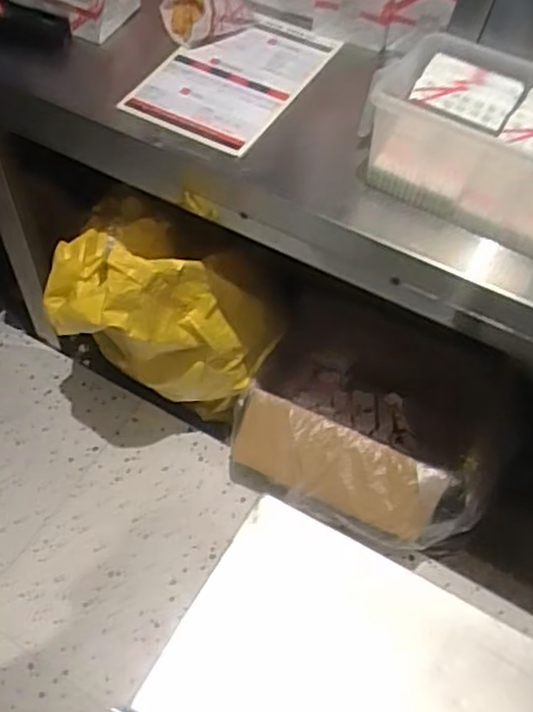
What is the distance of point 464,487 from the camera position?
4.111 feet

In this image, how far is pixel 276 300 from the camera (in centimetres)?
153.8

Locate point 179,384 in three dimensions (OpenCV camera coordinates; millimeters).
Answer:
(-181, 61, 1390)

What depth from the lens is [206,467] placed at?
1.525 meters

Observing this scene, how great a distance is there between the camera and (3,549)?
1385 mm

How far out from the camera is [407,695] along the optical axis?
52.8cm

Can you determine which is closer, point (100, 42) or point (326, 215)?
point (326, 215)

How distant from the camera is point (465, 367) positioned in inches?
60.38

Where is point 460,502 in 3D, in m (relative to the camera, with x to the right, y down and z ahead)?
(0.345, 0.271, 1.271)

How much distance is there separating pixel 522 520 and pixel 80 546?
93.4 centimetres

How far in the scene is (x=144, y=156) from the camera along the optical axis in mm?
1076

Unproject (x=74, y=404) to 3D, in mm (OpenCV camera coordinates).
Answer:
(-471, 120, 1627)

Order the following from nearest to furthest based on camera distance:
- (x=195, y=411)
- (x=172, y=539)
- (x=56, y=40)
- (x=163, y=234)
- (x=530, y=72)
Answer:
(x=530, y=72), (x=56, y=40), (x=163, y=234), (x=172, y=539), (x=195, y=411)

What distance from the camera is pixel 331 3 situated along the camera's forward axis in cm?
113.6

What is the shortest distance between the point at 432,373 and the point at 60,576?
3.014 feet

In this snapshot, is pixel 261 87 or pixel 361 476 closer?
pixel 261 87

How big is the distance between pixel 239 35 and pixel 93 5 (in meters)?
0.235

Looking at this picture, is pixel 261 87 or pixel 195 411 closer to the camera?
pixel 261 87

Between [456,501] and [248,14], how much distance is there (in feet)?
2.957

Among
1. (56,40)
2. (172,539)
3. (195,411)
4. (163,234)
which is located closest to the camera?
(56,40)

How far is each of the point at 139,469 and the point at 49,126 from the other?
0.747m

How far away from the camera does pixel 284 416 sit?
53.66 inches

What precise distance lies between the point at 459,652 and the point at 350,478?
76.8 centimetres
